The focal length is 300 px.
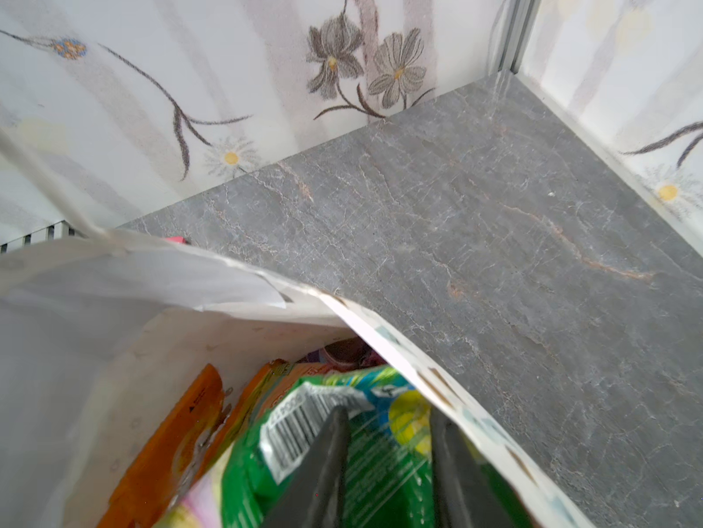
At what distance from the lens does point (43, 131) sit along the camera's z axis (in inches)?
14.72

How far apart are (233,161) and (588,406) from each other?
535 millimetres

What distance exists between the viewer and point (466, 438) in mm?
77

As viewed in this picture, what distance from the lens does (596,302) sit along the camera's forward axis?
11.69 inches

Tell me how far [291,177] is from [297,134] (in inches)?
3.50

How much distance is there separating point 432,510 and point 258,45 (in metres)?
0.443

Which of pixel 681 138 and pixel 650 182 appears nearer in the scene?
pixel 681 138

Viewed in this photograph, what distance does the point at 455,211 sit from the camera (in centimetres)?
37.0

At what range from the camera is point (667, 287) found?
0.288m

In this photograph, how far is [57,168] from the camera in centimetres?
40.9

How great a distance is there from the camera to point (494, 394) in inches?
11.12

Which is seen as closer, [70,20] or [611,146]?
[70,20]

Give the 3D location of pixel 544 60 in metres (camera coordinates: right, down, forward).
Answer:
(0.306, -0.302, 0.430)

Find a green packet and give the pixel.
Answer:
[238, 484]

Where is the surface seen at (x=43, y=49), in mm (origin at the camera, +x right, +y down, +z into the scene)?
(-294, -194, 320)

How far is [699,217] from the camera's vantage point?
1.029 ft

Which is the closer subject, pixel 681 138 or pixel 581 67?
pixel 681 138

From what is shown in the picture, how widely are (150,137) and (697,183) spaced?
2.231 feet
